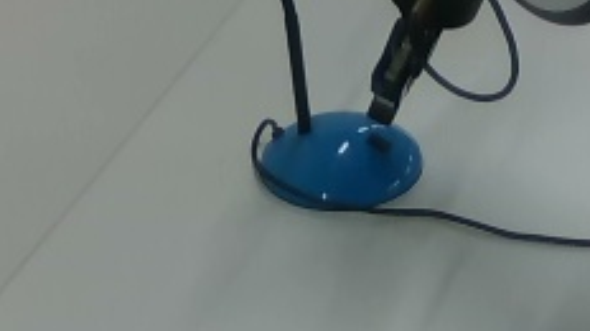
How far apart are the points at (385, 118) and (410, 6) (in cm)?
12.9
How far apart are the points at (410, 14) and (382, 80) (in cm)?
5.4
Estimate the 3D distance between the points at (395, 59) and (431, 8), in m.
0.050
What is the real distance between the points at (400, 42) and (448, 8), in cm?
4.9
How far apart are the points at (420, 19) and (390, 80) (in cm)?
5.2
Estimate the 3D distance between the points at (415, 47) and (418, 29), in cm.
1.5
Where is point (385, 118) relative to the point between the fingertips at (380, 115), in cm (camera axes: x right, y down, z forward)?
0.3, 0.4, -1.9
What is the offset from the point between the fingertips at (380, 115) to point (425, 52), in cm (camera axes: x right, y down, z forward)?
3.0, -4.1, -8.3
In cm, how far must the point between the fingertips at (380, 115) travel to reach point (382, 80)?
10.4
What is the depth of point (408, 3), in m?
1.155
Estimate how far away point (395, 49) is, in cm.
117.9
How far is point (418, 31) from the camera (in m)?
1.165
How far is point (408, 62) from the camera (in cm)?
119.3
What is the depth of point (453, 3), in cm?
114.4
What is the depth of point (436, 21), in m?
1.156
